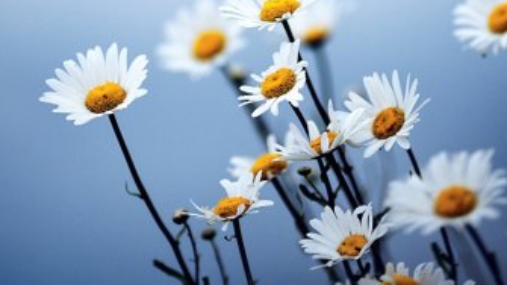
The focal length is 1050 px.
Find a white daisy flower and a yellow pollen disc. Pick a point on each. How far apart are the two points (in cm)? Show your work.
White daisy flower: at (448, 193), depth ≈ 37.9 cm
Yellow pollen disc: at (105, 97), depth ≈ 40.9 cm
Gap in the image plane ≈ 13.2 cm
Depth gap = 40.9 - 37.9 = 3.0 cm
Straight-line distance = √(gap in the image plane² + depth gap²) = √(13.2² + 3.0²) = 13.5 cm
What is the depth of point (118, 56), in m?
0.430
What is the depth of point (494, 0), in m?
0.460
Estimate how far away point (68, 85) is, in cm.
42.4
